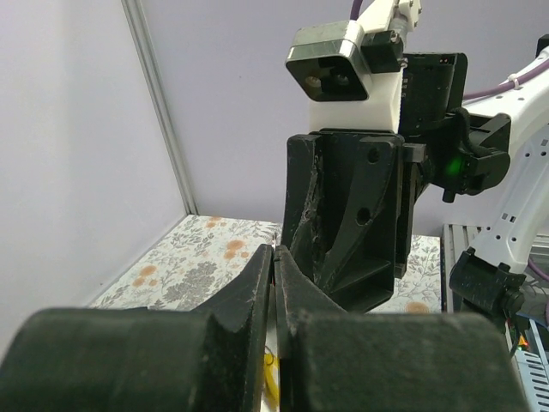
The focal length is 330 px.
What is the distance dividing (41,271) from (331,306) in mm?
755

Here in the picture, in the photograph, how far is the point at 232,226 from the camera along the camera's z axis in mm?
938

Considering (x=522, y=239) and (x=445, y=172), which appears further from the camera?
(x=522, y=239)

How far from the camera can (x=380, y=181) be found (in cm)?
17.6

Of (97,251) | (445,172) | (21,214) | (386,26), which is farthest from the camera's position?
(97,251)

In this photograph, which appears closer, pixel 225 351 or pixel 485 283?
pixel 225 351

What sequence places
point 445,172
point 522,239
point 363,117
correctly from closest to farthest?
point 363,117 → point 445,172 → point 522,239

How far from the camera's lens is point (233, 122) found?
87.1 centimetres

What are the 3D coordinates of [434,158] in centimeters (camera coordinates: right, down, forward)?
(13.2, -4.4, 27.8)

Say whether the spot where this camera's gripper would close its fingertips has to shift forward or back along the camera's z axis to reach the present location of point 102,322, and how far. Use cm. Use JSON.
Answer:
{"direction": "back", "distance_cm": 11.5}

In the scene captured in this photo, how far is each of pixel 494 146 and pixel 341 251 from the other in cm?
20.3

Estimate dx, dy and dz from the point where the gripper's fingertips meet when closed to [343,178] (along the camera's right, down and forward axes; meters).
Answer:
(0.044, -0.038, 0.053)

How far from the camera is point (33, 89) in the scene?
0.617m

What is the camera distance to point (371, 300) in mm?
205

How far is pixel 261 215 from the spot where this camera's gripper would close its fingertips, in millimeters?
848

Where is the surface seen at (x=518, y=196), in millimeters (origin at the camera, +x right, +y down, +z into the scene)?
(326, -18, 444)

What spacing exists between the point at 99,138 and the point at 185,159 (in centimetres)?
27.2

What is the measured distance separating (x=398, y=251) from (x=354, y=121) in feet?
0.288

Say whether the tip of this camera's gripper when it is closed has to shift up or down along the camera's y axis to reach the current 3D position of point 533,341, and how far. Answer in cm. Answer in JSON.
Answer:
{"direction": "down", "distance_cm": 18.5}

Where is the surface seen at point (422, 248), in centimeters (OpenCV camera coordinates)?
(32.5, 8.4, 74.1)

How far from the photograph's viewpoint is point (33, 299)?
646 millimetres

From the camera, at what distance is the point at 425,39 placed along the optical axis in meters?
0.637

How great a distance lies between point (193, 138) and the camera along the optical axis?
94.2 cm

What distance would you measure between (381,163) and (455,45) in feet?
1.984

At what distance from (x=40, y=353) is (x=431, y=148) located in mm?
289

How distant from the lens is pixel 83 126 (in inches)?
28.26

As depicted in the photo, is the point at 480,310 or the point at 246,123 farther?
the point at 246,123
